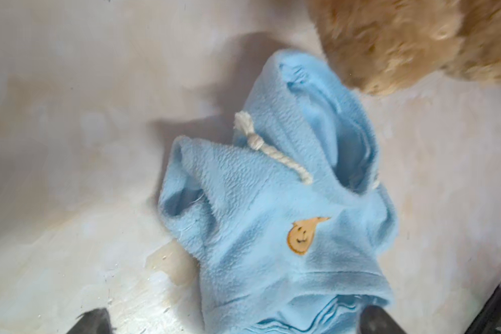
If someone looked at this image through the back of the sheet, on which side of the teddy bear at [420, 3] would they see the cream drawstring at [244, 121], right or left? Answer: right
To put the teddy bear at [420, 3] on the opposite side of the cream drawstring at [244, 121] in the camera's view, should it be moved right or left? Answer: left
